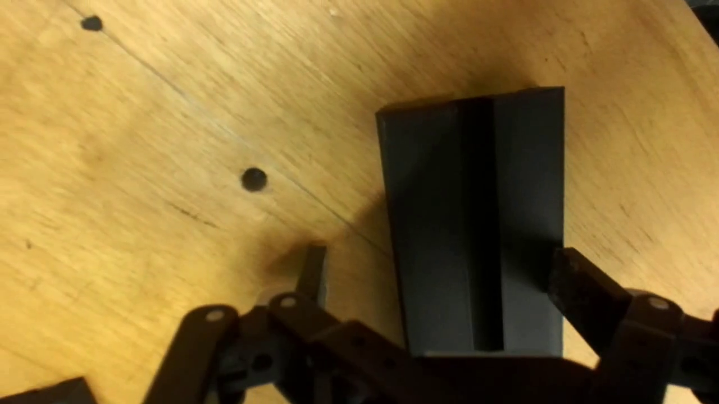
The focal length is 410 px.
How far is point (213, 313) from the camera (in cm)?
10.6
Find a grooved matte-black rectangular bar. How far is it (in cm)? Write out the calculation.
Location: (473, 149)
Opposite edges: (390, 222), (563, 221)
Apparent span = √((563 − 390)² + (222 − 221)²) = 173 px
True span ≈ 6.0 cm
Distance = focal length × true span / apparent span = 410 × 6.0 / 173 = 14.2 cm
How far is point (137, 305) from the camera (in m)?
0.16
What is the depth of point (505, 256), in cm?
14.5
